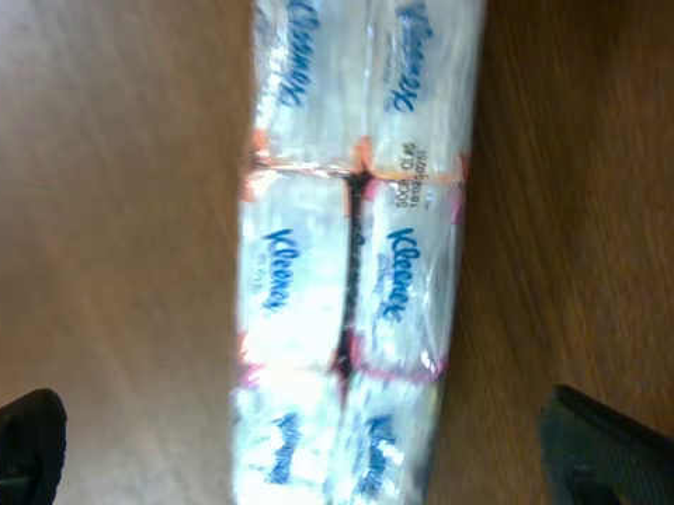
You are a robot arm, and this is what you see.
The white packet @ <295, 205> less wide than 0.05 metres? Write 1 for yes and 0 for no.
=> 1
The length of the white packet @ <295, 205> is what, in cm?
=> 5
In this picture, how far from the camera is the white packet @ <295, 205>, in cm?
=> 12
